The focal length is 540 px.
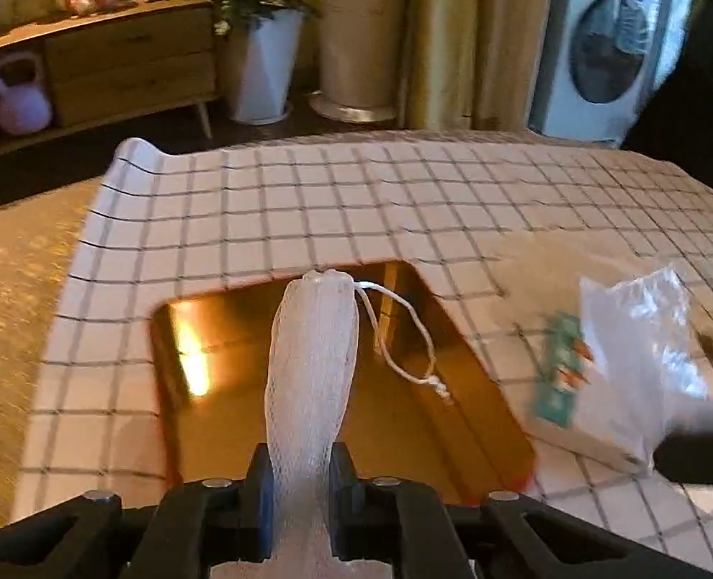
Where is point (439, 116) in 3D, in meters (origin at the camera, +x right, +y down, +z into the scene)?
(0.281, -0.571, 1.706)

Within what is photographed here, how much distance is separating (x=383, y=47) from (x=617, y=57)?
972 mm

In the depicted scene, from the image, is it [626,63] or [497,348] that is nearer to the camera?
[497,348]

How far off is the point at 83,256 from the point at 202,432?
0.719 ft

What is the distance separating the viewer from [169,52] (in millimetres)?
1437

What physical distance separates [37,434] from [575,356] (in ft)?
1.24

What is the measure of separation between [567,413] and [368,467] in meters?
0.14

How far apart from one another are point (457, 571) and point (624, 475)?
317 mm

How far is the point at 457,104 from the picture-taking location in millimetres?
1702

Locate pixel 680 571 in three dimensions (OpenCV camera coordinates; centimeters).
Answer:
(4.9, 3.9, 6.0)

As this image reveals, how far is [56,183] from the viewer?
57.20 inches

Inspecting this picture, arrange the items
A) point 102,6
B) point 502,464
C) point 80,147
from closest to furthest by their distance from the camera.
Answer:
point 502,464
point 102,6
point 80,147

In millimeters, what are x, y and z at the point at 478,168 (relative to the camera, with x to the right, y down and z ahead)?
(148, -146, 627)

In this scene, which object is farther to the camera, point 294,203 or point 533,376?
point 294,203

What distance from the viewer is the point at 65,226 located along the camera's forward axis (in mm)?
485

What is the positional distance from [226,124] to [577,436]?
1674mm

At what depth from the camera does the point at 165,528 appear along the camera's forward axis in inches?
2.89

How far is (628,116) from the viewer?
80.36 inches

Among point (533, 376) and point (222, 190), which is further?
point (222, 190)

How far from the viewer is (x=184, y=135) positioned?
1.65m

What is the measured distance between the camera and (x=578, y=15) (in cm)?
160.3

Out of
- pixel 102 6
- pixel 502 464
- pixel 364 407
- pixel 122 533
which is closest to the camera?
pixel 122 533

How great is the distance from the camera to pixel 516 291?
0.46 meters
